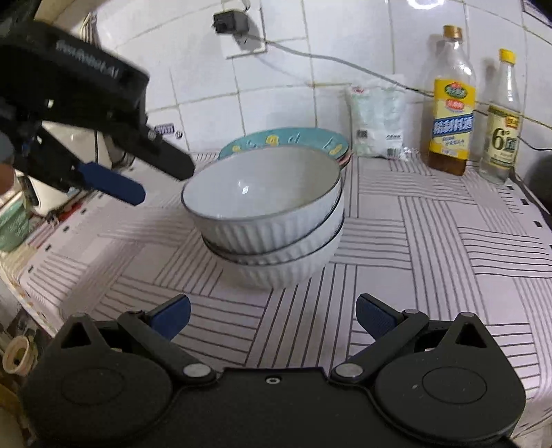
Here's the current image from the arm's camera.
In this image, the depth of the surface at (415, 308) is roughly 19.0 cm.
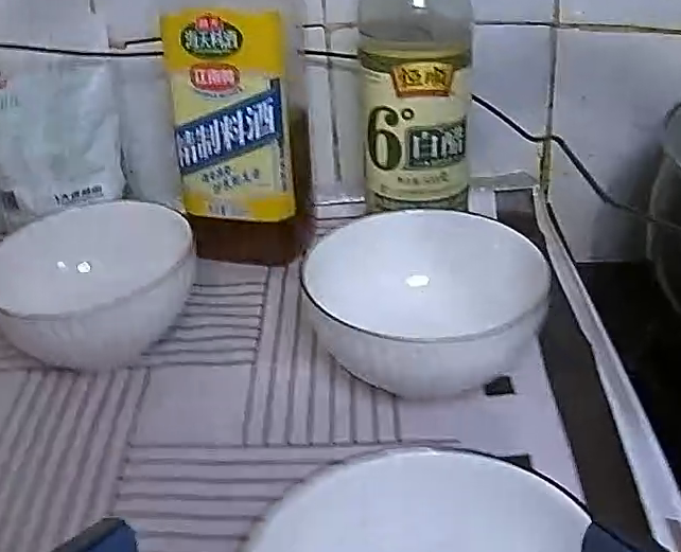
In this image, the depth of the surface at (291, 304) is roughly 47.3 cm.
